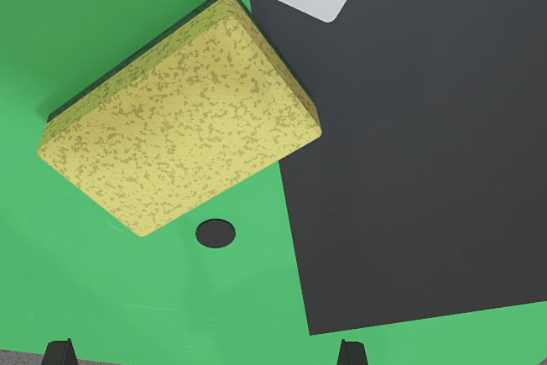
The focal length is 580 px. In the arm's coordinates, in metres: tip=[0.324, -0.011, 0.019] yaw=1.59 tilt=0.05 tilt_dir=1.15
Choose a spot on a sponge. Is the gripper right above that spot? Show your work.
Sponge: at (182, 118)
Where the gripper would land: (204, 115)
Error right in the picture ≈ -0.009 m
Error up in the picture ≈ -0.002 m
Picture right, in the arm's axes = (cos(yaw), sin(yaw)) = (cos(1.59), sin(1.59)) = (-0.019, 1.000)
Picture up, in the arm's axes = (-sin(yaw), cos(yaw)) = (-1.000, -0.019)
Move = error right · picture right + error up · picture up = -0.009 · (-0.019, 1.000) + (-0.002) · (-1.000, -0.019) = (0.002, -0.009) m
Target = tip + move = (0.324, -0.011) + (0.002, -0.009) = (0.326, -0.020) m
Distance to move = √(0.002² + (-0.009)²) = 0.009 m
Lined up (within 0.02 m)? 0.009 < 0.02, so yes
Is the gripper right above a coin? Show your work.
Coin: at (216, 233)
Where the gripper would land: (204, 115)
Error right in the picture ≈ 0.002 m
Error up in the picture ≈ -0.091 m
Picture right, in the arm's axes = (cos(yaw), sin(yaw)) = (cos(1.59), sin(1.59)) = (-0.019, 1.000)
Picture up, in the arm's axes = (-sin(yaw), cos(yaw)) = (-1.000, -0.019)
Move = error right · picture right + error up · picture up = 0.002 · (-0.019, 1.000) + (-0.091) · (-1.000, -0.019) = (0.091, 0.004) m
Target = tip + move = (0.324, -0.011) + (0.091, 0.004) = (0.415, -0.007) m
Distance to move = √(0.091² + 0.004²) = 0.091 m
Lined up (within 0.02 m)? 0.091 ≥ 0.02, so no
